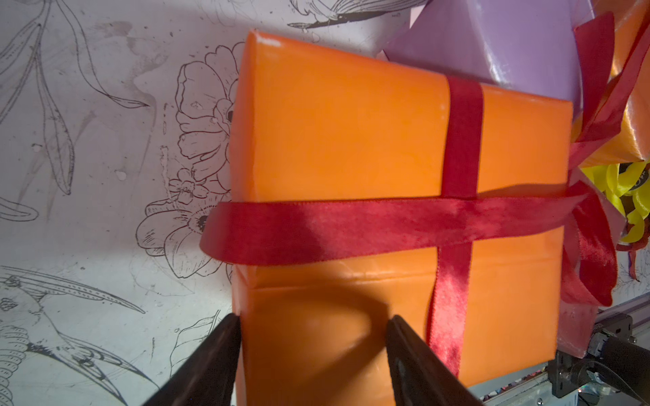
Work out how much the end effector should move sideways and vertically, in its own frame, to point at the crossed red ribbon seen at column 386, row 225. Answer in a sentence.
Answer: Go 28 mm to the right and 40 mm up.
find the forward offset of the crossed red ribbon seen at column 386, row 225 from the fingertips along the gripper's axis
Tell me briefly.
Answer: About 12 mm along the axis.
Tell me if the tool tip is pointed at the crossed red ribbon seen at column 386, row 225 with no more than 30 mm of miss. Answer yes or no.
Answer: no
